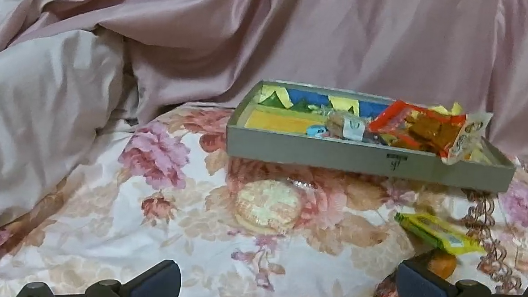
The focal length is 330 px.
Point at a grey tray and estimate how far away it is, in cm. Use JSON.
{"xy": [365, 163], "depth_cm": 34.9}
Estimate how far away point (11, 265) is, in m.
0.229
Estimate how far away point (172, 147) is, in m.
0.412
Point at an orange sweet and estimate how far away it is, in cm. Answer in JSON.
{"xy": [441, 264], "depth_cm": 30.1}
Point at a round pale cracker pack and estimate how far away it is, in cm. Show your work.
Pixel: (269, 206)
Edge pixels: (235, 206), (301, 206)
Size in the image = 301 - 235 = 66 px
Actual size ≈ 7.3 cm
Depth = focal length × actual size / size in the image = 330 × 7.3 / 66 = 36.5 cm
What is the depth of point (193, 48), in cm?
50.4
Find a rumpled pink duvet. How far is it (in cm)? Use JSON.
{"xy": [7, 125], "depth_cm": 24.3}
